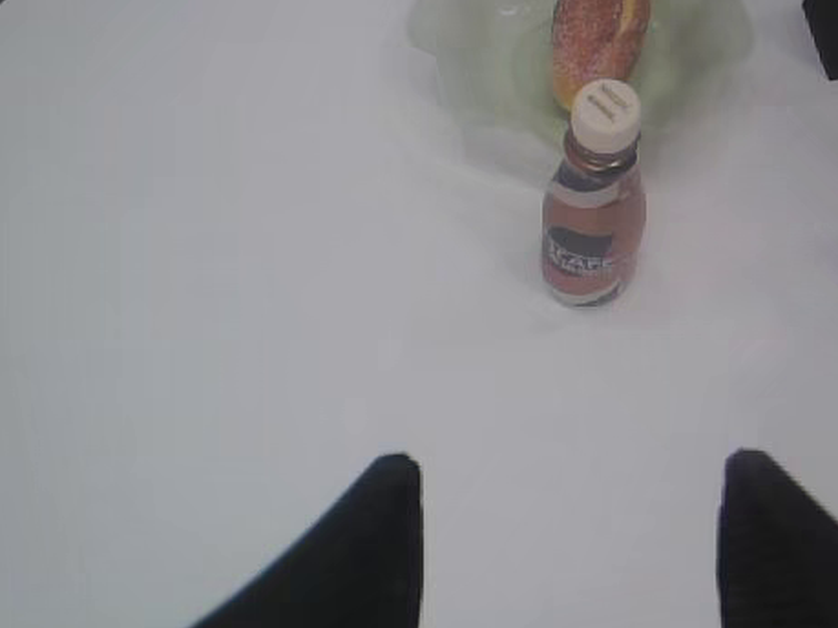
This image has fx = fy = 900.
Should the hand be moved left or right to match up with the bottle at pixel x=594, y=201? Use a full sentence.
To line up with the bottle at pixel x=594, y=201, the gripper must shift right.
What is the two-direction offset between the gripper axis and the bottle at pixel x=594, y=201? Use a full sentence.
Aligning the claw with the bottle at pixel x=594, y=201 in the gripper's own frame takes 0.016 m to the right and 0.052 m down.
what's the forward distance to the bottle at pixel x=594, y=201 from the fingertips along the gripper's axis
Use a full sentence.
Moving straight along its axis, the tool tip reaches the level of the bottle at pixel x=594, y=201 after 0.333 m.
